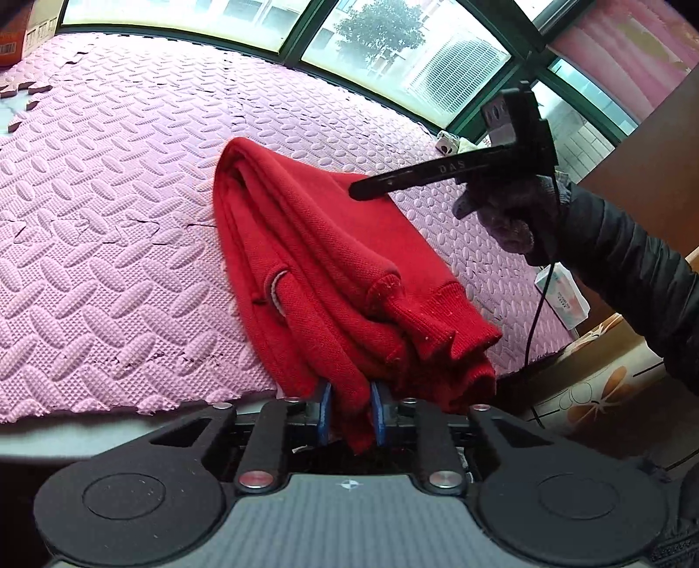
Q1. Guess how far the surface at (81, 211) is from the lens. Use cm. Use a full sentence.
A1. In camera coordinates, the surface at (81, 211) has a depth of 16.8 cm.

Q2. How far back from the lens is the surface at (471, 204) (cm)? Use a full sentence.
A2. The range from the camera to the surface at (471, 204) is 28.8 cm.

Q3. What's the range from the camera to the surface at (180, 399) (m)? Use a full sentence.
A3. The depth of the surface at (180, 399) is 0.152 m.

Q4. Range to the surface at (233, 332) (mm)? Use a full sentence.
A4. From the viewpoint of this photo, the surface at (233, 332) is 192 mm away.

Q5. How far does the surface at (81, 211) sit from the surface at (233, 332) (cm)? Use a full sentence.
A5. The segment joining the surface at (233, 332) and the surface at (81, 211) has a length of 15.3 cm.

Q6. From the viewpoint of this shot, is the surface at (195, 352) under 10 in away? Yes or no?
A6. Yes.

